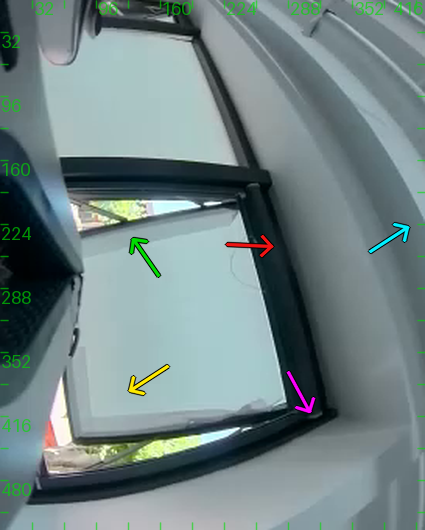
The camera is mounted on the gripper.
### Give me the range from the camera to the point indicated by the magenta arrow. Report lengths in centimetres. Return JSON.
{"answer_cm": 63.1}

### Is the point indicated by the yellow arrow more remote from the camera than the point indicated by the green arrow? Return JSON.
{"answer": false}

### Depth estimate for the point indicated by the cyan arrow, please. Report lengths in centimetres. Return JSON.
{"answer_cm": 57.7}

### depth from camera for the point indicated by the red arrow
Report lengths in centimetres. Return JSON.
{"answer_cm": 80.0}

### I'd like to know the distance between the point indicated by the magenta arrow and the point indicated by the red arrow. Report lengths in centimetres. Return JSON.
{"answer_cm": 55.0}

